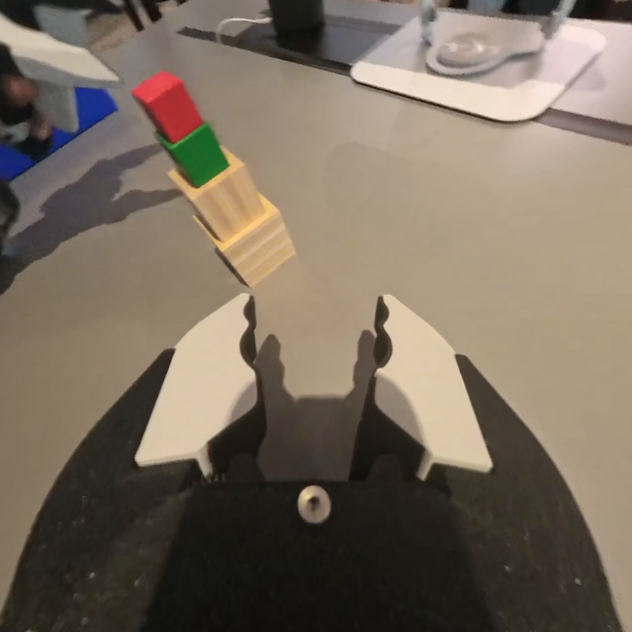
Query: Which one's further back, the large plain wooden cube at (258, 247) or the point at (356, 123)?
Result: The point at (356, 123).
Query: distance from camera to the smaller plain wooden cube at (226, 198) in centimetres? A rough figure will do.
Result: 17 cm.
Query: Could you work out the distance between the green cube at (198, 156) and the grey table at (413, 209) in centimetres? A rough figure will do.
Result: 17 cm.
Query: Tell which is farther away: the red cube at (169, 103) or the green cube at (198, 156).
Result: The green cube.
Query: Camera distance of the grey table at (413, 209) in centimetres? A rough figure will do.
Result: 24 cm.
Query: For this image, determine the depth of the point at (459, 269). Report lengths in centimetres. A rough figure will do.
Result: 21 cm.
